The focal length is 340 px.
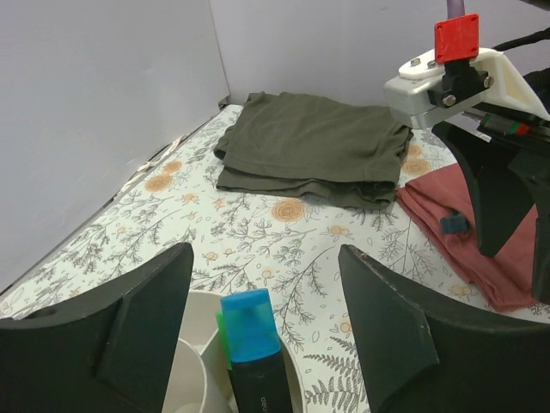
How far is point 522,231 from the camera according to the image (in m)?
0.32

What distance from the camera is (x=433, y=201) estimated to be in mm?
361

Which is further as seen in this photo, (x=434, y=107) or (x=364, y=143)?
(x=364, y=143)

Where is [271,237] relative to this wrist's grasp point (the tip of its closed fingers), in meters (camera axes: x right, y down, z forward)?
(0.006, 0.013, 0.230)

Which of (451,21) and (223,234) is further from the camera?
(223,234)

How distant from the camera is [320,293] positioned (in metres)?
0.32

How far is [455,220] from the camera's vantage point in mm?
312

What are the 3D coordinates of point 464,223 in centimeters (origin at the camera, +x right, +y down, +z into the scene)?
(18.5, 1.3, 31.6)

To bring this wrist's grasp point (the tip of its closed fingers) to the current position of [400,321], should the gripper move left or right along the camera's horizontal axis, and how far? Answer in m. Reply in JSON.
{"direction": "right", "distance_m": 0.034}

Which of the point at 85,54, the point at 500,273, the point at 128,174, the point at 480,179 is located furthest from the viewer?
the point at 128,174

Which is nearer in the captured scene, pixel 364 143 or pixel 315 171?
pixel 315 171

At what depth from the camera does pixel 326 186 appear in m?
0.40

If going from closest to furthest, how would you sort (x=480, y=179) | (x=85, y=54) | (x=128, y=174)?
(x=480, y=179) < (x=85, y=54) < (x=128, y=174)

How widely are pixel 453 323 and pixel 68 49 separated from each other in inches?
19.64

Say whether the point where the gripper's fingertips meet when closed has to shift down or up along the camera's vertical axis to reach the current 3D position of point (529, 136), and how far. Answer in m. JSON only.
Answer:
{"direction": "up", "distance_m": 0.057}

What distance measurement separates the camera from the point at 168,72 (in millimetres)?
558

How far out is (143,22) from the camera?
0.49m

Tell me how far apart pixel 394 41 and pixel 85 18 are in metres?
0.43

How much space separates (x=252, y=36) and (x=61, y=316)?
24.70 inches

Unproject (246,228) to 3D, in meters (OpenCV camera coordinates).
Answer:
(-0.026, 0.022, 0.395)

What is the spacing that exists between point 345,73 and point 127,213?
1.352 feet

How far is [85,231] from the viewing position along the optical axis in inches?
16.84

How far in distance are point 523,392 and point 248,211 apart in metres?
0.38

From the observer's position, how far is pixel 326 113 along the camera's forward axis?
1.710 ft

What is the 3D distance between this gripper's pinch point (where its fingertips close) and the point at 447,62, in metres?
0.12

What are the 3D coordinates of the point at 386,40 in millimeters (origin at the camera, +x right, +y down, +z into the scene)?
(180, -256, 508)

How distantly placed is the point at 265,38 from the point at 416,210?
415 mm
